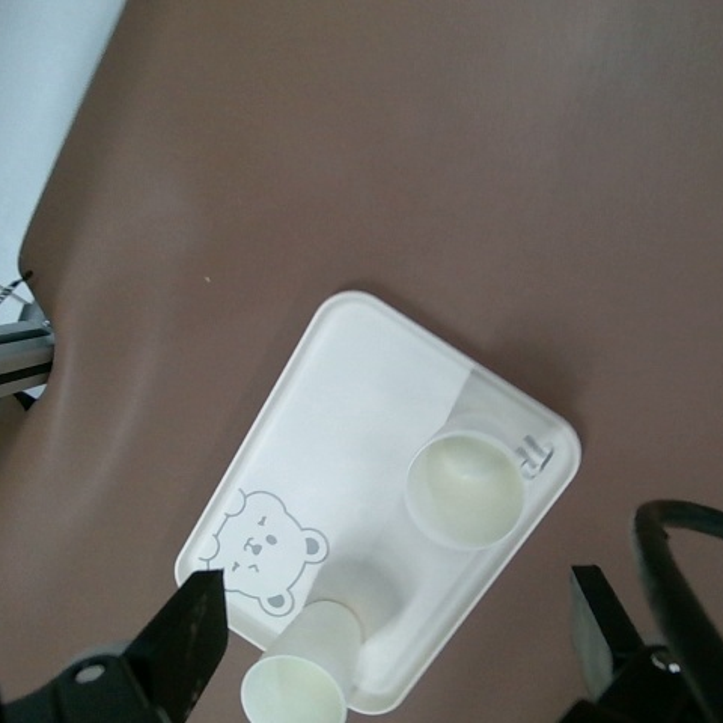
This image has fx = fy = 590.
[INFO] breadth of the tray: 8.7 inches.
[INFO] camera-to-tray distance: 17.4 inches.
